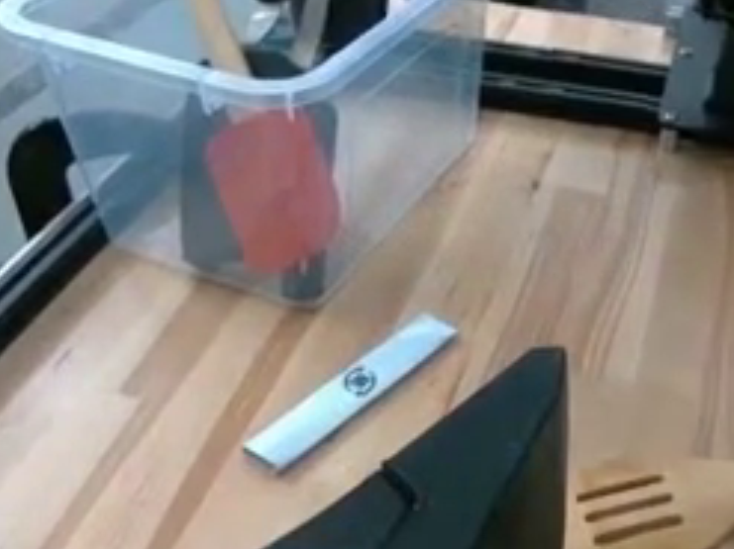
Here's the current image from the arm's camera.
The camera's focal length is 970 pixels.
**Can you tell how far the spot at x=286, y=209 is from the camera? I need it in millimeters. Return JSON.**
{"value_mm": 516}

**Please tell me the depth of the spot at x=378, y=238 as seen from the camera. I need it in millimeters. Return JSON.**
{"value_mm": 598}

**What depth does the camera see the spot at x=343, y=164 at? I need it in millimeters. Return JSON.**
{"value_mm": 520}

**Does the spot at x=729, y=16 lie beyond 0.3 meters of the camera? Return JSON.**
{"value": true}

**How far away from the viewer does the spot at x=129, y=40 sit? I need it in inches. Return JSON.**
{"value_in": 23.6}

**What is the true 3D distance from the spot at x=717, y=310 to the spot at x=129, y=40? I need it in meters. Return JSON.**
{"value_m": 0.374}

